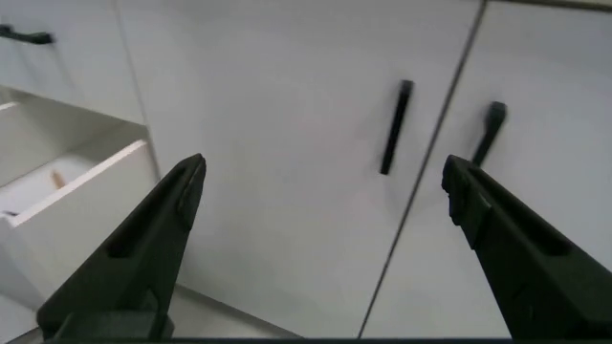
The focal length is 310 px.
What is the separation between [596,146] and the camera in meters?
0.27

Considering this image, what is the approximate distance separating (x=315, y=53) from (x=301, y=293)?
44.3 cm

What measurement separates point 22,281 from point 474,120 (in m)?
0.59

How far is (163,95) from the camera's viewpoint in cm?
42.2

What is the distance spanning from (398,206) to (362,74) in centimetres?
17.2

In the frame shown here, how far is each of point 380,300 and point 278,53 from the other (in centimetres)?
41.5

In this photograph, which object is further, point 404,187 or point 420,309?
point 420,309

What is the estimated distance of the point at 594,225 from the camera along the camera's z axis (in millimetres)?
308

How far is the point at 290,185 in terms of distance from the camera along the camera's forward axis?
43.4cm

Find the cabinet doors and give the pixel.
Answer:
(286, 114)

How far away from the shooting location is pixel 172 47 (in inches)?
14.58

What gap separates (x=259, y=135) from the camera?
1.315 ft

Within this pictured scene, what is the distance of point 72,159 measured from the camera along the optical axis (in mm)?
683

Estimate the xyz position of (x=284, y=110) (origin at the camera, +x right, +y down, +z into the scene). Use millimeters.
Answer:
(-20, -75, 366)

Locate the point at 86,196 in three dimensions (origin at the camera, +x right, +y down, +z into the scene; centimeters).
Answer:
(-30.3, 3.2, 43.6)

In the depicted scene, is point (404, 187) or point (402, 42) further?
point (404, 187)

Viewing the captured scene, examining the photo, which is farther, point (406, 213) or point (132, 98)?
point (132, 98)

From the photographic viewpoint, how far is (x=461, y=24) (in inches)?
9.97
